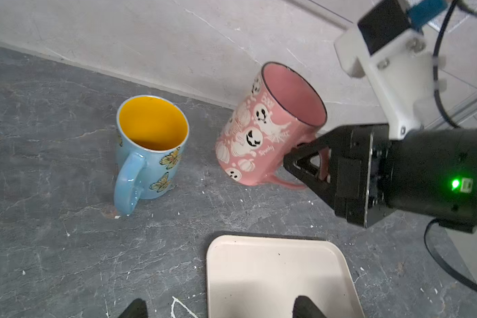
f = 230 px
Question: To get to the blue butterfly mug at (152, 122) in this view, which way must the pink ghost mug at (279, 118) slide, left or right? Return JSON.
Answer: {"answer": "left"}

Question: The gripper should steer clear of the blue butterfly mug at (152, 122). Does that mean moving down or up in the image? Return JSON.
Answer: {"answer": "down"}

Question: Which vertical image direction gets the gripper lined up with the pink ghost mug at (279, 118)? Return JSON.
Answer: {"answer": "up"}

